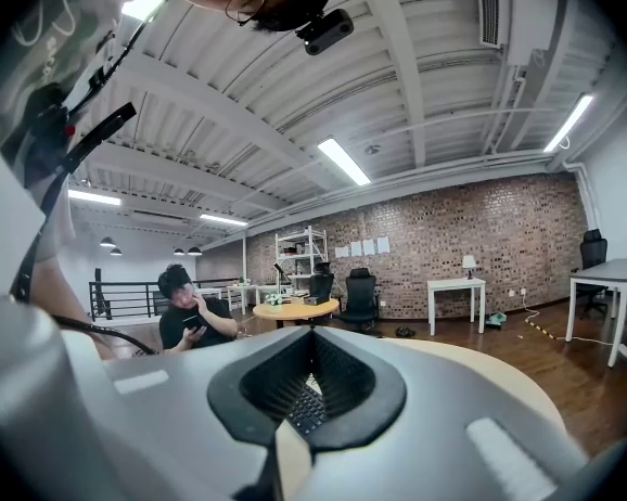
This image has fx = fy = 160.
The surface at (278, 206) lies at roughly 3.97 meters from the camera.
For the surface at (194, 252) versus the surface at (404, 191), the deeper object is the surface at (194, 252).
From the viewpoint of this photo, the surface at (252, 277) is 4.94 meters away.
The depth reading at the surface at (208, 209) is 4.25 meters.
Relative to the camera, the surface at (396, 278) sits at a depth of 2.78 meters.
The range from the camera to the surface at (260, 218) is 4.13 meters.
